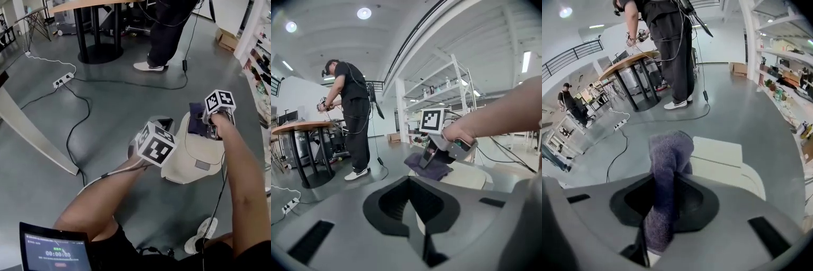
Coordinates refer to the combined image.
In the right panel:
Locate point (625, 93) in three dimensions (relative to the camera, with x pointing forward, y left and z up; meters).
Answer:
(1.000, 0.789, 0.659)

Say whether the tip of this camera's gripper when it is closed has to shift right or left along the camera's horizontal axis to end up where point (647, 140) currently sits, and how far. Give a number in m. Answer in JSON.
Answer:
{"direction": "left", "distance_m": 0.265}

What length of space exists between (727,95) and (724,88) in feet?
0.98

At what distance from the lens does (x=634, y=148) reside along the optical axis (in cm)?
70.0

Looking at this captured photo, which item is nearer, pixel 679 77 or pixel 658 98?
pixel 679 77

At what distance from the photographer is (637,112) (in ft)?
3.89

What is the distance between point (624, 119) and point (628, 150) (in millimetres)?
744

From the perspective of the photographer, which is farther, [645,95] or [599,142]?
[645,95]

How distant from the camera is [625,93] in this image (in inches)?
39.10

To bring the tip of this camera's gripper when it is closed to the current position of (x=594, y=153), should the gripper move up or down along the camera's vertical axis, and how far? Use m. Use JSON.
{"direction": "down", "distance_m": 0.218}

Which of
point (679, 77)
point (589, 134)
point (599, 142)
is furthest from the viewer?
point (589, 134)

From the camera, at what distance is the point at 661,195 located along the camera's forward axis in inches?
3.18

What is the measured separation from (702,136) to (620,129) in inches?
42.89

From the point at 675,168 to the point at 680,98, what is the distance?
914 mm

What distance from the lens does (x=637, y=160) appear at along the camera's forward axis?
24.14 inches

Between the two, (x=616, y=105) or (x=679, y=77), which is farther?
(x=616, y=105)

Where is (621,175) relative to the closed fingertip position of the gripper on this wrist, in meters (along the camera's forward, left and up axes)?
(0.425, 0.438, -0.300)

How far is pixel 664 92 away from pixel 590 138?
1.84m

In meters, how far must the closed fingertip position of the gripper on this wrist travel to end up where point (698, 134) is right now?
0.62

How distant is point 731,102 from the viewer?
89.4cm

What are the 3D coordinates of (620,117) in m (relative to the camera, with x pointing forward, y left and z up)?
(1.246, 1.058, 0.346)

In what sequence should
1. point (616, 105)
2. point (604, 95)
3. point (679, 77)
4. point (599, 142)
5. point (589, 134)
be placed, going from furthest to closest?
point (604, 95), point (616, 105), point (589, 134), point (599, 142), point (679, 77)

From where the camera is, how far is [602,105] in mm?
2896

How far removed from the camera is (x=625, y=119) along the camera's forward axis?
1.09m

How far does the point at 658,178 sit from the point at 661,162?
0.059ft

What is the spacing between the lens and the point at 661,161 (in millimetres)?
88

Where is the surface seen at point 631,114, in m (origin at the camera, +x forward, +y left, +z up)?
(1.195, 0.772, 0.360)
